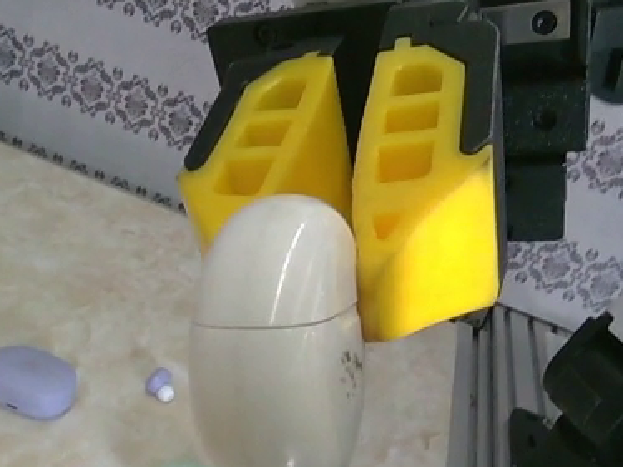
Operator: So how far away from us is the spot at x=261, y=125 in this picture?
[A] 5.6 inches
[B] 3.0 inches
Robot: [A] 5.6 inches
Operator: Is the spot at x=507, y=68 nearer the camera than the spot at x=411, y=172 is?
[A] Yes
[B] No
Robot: [B] No
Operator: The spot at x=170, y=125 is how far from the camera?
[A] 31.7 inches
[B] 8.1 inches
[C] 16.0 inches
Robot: [A] 31.7 inches
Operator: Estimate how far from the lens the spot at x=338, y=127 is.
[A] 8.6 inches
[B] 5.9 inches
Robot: [B] 5.9 inches
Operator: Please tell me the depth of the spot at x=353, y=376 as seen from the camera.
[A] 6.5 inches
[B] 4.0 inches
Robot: [B] 4.0 inches
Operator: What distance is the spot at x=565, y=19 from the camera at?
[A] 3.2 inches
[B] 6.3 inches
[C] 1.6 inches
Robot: [B] 6.3 inches
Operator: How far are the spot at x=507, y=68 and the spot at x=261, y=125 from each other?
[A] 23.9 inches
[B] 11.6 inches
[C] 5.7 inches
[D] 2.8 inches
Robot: [D] 2.8 inches
